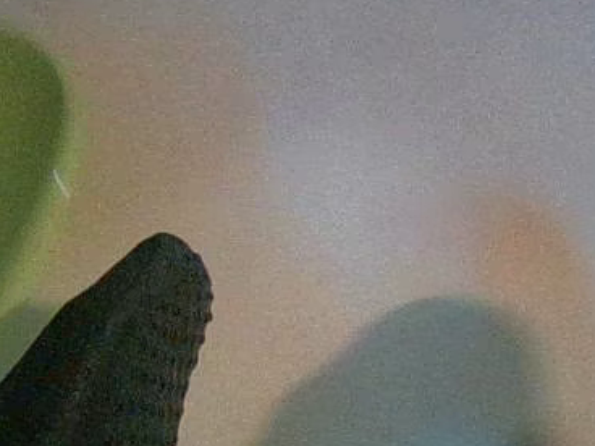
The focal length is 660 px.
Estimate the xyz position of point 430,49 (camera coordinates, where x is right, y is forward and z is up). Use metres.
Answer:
(0.038, 0.182, 0.049)

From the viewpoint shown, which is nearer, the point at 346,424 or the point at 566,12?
the point at 346,424

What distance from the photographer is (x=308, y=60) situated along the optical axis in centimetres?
18.4

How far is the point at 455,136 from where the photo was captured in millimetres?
156

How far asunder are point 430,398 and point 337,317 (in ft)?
0.078

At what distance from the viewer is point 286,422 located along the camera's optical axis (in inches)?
4.43

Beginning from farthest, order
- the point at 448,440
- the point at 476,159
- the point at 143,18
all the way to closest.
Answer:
the point at 143,18 → the point at 476,159 → the point at 448,440

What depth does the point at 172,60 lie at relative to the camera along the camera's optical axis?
18.9 cm

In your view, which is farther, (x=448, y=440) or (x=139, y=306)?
(x=448, y=440)

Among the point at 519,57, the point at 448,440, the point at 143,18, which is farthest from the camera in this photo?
the point at 143,18

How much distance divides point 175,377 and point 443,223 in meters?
0.071

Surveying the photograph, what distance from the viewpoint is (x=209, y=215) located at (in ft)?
0.478

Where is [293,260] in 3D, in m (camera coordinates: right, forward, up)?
(0.000, 0.136, -0.008)

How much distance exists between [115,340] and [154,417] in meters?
0.014

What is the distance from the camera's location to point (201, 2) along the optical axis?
0.690 ft

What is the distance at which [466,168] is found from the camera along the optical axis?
148 millimetres

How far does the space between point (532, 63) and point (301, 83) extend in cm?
6.4

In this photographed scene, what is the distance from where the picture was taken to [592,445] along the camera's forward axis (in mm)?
103

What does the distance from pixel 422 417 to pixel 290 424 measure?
0.023 metres

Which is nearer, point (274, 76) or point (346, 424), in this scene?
point (346, 424)

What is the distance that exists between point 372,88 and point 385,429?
3.73 inches

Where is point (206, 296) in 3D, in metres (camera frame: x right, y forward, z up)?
(-0.014, 0.105, -0.012)

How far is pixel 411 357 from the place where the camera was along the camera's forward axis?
118 mm
